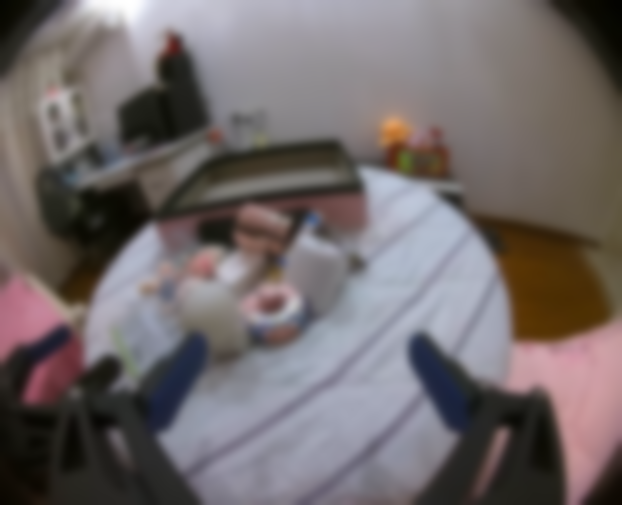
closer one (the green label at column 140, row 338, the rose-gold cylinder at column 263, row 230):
The green label.
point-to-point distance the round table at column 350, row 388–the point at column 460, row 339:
10.0 centimeters.
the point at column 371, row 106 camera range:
111.8 centimeters.
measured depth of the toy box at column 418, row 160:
108.4 centimeters.
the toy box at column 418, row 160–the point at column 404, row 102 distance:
37.1 centimeters.
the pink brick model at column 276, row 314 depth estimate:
18.6 centimeters.
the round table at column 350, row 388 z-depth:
15.0 centimeters.
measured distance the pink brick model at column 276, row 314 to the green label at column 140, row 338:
12.0 centimeters.
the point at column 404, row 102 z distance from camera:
104.8 centimeters.
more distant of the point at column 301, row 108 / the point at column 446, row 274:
The point at column 301, row 108.
